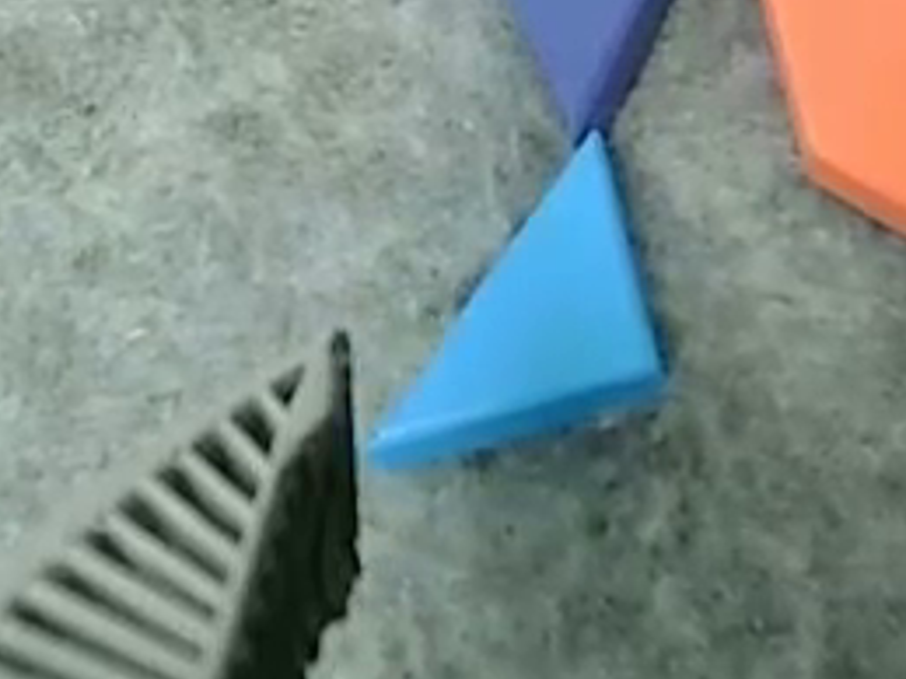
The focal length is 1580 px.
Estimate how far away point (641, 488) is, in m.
0.179
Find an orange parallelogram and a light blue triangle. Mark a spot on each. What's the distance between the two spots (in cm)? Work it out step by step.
Orange parallelogram: at (904, 75), depth: about 19.2 cm
Light blue triangle: at (540, 313), depth: about 18.1 cm
Gap in the image plane: about 5.2 cm
Depth gap = 19.2 - 18.1 = 1.1 cm
Total distance = sqrt(gap in the image plane^2 + depth gap^2) = sqrt(5.2^2 + 1.1^2) = 5.3 cm
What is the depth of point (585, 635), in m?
0.172
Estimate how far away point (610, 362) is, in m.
0.176
